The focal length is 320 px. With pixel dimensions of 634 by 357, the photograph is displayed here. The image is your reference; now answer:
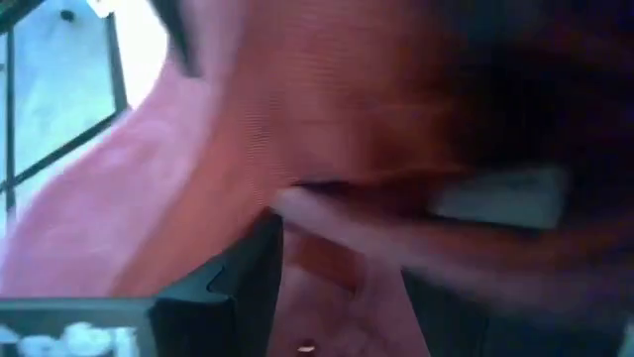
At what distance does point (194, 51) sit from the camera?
9.2 cm

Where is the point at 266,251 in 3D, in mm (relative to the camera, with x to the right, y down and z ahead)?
(-12, 18, 80)

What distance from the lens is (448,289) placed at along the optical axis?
2.89 inches

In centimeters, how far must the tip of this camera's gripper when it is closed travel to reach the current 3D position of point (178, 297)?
6.4

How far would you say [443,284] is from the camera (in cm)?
7.5

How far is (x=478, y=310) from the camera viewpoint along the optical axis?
0.062 m

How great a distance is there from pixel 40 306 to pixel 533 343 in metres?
0.066

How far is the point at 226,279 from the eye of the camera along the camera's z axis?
0.209 ft

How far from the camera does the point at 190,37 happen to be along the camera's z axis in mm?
90

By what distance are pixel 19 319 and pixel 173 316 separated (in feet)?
0.052

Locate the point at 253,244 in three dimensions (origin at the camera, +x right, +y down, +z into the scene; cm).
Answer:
(-1.6, 1.6, 8.1)

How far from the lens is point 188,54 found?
9.3 centimetres

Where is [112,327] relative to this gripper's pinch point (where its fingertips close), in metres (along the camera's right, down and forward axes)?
(-0.033, -0.002, -0.074)

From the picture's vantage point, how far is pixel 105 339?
36 millimetres

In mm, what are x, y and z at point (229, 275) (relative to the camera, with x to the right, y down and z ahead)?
(-18, 19, 65)

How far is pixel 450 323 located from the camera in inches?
2.87
